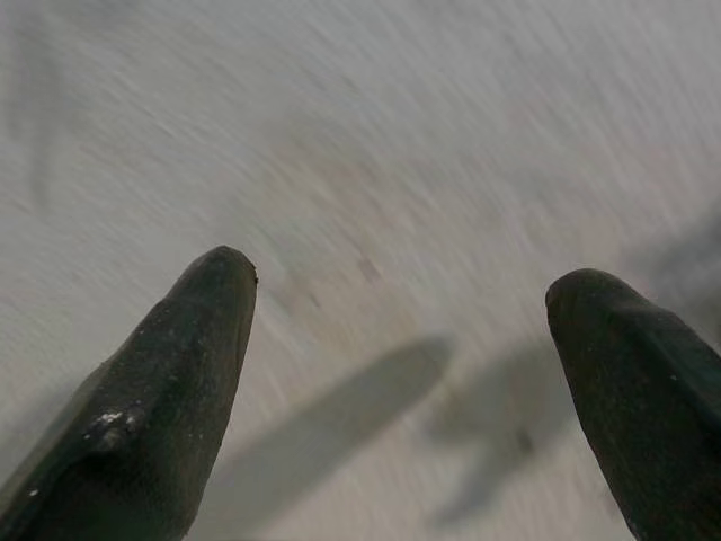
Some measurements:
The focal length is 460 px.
Q: Pixel column 650, row 313 is how far from the camera? Tell me briefly.
A: Roughly 75 millimeters from the viewpoint.
Q: distance camera pixel column 380, row 257
Tell me briefly.
A: About 124 millimeters.
Q: How far does pixel column 194, row 311 lie from the point of view of this shot? Answer in a sentence.
A: It's roughly 72 millimeters from the lens.
Q: How much distance separates the camera from pixel column 566, row 134? Tell me briefly.
A: 104 millimeters or so.
Q: Which of the two, pixel column 168, row 51 or pixel column 92, row 328, is further from the camera? Tell me briefly.
A: Pixel column 92, row 328.
Q: Tell me the distance between the camera and pixel column 655, row 287. Answer in a sentence.
A: I'd estimate 109 millimeters.
Q: Next, the distance between pixel column 168, row 51 and pixel column 566, row 134. Tell me briefly.
A: 103 millimeters or so.
